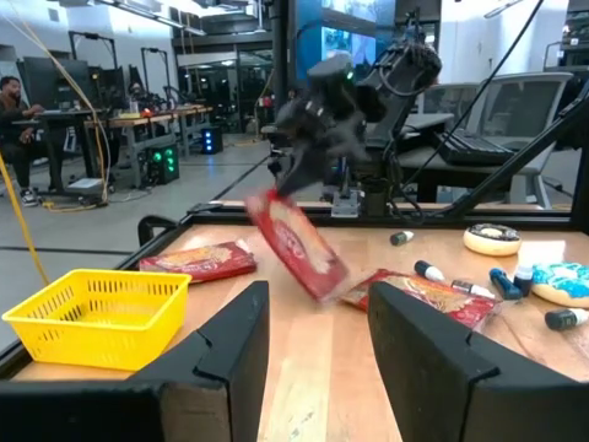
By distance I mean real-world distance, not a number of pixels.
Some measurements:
Work out how far the point at (5, 264) is from the point at (587, 238).
approximately 3158mm

The point at (587, 238) or the point at (5, 264): which one is farther away from the camera?
the point at (5, 264)

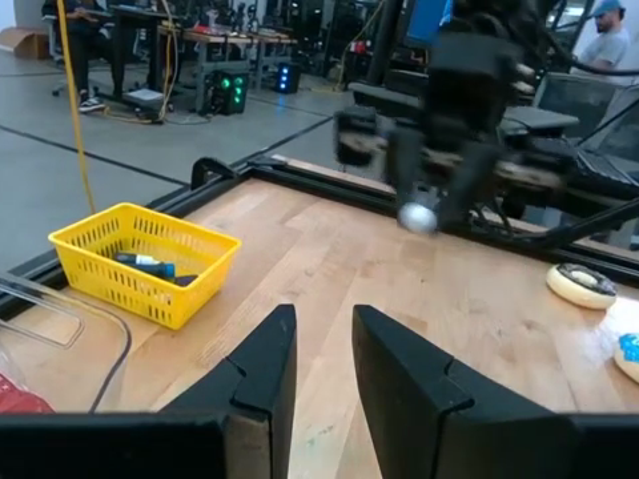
Work out how far the point at (76, 166) is from the point at (498, 269).
approximately 2844mm

The point at (135, 177) or the point at (109, 120): which one is farther away from the camera?
the point at (109, 120)

